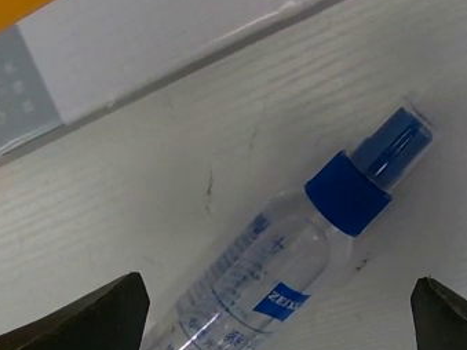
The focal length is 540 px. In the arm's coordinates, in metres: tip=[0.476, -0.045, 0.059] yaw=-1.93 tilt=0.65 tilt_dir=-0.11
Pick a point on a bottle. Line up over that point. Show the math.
Bottle: at (295, 243)
Going straight down, the gripper lands at: (289, 273)
Error right in the image: about 0.002 m
Error up in the image: about 0.009 m
Image right, in the arm's axes = (cos(yaw), sin(yaw)) = (cos(-1.93), sin(-1.93)) = (-0.352, -0.936)
Image up, in the arm's axes = (-sin(yaw), cos(yaw)) = (0.936, -0.352)
Move = error right * image right + error up * image up = 0.002 * (-0.352, -0.936) + 0.009 * (0.936, -0.352) = (0.008, -0.005) m
Target = tip + move = (0.476, -0.045) + (0.008, -0.005) = (0.484, -0.050) m
Length of the move = sqrt(0.008^2 + (-0.005)^2) = 0.009 m
Lined up already (within 0.02 m)? 0.009 < 0.02, so yes
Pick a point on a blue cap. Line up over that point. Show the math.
Blue cap: at (347, 189)
Going straight down, the gripper lands at: (289, 273)
Error right in the image: about 0.016 m
Error up in the image: about 0.025 m
Image right, in the arm's axes = (cos(yaw), sin(yaw)) = (cos(-1.93), sin(-1.93)) = (-0.352, -0.936)
Image up, in the arm's axes = (-sin(yaw), cos(yaw)) = (0.936, -0.352)
Move = error right * image right + error up * image up = 0.016 * (-0.352, -0.936) + 0.025 * (0.936, -0.352) = (0.018, -0.024) m
Target = tip + move = (0.476, -0.045) + (0.018, -0.024) = (0.494, -0.069) m
Length of the move = sqrt(0.018^2 + (-0.024)^2) = 0.030 m
Lined up already (within 0.02 m)? 0.030 >= 0.02, so no
